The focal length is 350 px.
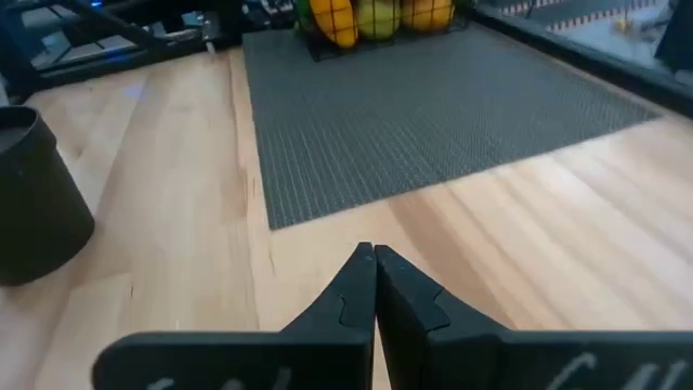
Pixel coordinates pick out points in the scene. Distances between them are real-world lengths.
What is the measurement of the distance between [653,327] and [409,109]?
10.81 inches

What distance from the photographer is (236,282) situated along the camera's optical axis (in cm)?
24.6

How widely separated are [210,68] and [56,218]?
0.365 m

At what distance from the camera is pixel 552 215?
0.826 ft

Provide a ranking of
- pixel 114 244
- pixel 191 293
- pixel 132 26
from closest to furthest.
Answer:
pixel 191 293 < pixel 114 244 < pixel 132 26

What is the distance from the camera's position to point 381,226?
10.45 inches

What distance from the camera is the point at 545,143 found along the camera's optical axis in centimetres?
31.2

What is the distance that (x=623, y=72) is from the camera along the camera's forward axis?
0.358m

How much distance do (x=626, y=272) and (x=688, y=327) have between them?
0.122 ft

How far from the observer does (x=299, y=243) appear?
0.265m

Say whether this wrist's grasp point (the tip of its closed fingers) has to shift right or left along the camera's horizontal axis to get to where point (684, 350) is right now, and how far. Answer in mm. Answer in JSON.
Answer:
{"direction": "right", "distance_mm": 24}

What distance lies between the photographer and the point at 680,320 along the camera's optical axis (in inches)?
7.43

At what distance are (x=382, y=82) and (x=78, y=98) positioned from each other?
0.476 metres

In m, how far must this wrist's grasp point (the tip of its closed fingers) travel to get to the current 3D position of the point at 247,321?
0.147

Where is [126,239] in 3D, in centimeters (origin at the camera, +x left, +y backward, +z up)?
(18.2, -29.2, -3.5)

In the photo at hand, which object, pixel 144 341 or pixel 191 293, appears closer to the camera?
pixel 144 341

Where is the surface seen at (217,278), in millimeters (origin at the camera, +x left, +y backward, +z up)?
(90, -250, -58)

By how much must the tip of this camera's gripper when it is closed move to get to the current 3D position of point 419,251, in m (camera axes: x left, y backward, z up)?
(-0.042, -0.135, -0.019)

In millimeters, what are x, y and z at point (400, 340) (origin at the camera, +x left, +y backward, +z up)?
(-12, -75, -31)

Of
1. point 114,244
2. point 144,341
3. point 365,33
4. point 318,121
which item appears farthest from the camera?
point 365,33

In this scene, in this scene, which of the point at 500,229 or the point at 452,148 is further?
the point at 452,148

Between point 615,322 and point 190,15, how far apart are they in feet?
3.070

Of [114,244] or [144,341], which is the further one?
[114,244]

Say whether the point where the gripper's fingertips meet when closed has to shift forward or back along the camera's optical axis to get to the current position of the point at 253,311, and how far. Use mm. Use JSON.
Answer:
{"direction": "forward", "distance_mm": 118}

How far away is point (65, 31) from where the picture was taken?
2.251ft

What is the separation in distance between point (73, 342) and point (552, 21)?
345.2 centimetres

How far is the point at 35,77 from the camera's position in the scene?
1.923 feet
